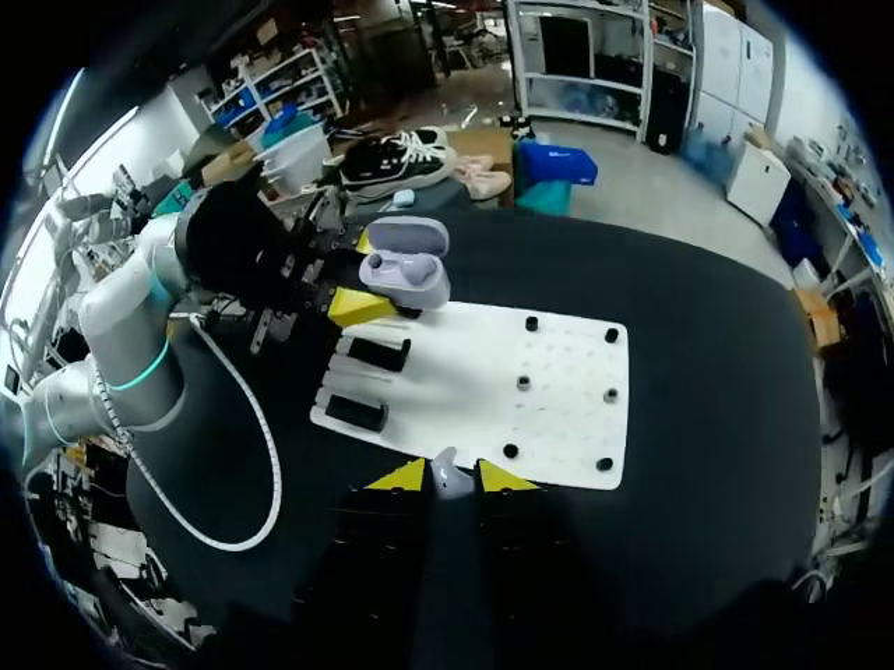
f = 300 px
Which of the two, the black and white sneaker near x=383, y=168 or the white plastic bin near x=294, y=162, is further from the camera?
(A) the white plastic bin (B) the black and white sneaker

A

